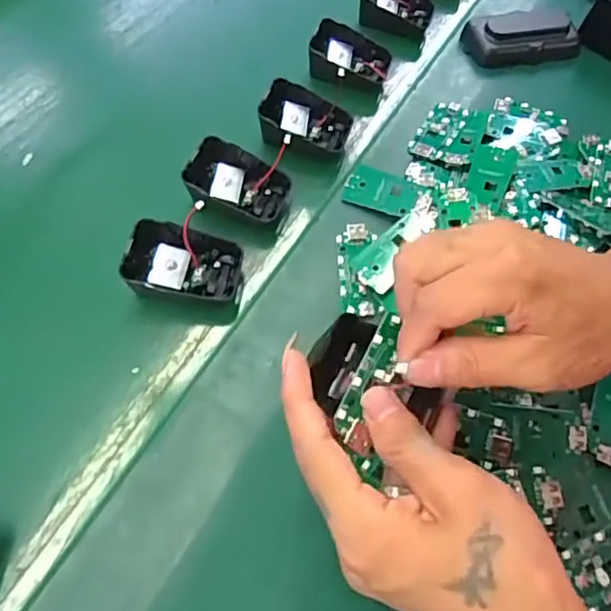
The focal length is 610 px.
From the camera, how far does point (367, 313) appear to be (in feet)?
1.314

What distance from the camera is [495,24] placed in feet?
1.549

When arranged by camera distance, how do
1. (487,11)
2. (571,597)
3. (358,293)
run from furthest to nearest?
1. (487,11)
2. (358,293)
3. (571,597)

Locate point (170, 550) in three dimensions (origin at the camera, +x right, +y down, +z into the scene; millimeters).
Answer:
(-64, 118, 371)

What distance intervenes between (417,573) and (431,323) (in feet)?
0.301

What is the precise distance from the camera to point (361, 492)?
0.868 ft

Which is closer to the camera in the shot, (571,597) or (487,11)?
(571,597)

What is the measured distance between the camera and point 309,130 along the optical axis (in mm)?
460

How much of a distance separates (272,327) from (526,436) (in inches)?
6.44

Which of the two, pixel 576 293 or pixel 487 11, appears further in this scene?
pixel 487 11

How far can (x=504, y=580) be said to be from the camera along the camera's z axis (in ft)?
0.804

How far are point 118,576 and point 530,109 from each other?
0.419m

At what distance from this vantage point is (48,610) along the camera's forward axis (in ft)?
1.169

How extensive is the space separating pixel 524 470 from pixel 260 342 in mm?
171

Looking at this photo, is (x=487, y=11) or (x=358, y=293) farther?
(x=487, y=11)

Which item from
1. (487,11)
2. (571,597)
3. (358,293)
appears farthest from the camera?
(487,11)

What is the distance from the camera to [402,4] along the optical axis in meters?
0.501

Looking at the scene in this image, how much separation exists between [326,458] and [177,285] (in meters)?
0.182

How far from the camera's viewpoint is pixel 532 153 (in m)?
0.436

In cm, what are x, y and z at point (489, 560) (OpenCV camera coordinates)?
(7.2, 8.9, 24.6)

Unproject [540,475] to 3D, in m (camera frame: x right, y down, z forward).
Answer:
(0.136, 0.090, 0.357)

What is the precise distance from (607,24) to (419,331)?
39.5cm

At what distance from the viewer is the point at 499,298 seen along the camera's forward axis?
0.255m
